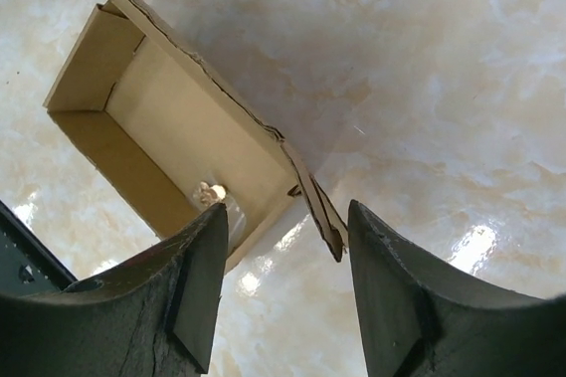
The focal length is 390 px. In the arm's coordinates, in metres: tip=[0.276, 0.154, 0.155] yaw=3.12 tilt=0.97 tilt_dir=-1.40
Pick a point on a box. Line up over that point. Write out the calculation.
Box: pixel (180, 129)
Going straight down, the gripper lands at: (342, 199)
Error right in the image: about -0.132 m
Error up in the image: about 0.055 m
Image right, in the arm's axes = (cos(yaw), sin(yaw)) = (cos(3.12), sin(3.12)) = (-1.000, 0.022)
Image up, in the arm's axes = (-sin(yaw), cos(yaw)) = (-0.022, -1.000)
Move = error right * image right + error up * image up = -0.132 * (-1.000, 0.022) + 0.055 * (-0.022, -1.000) = (0.131, -0.058) m
New position = tip + move = (0.276, 0.154) + (0.131, -0.058) = (0.407, 0.096) m
Distance to move = sqrt(0.131^2 + (-0.058)^2) = 0.143 m
Lined up already (within 0.02 m)? 0.143 >= 0.02, so no
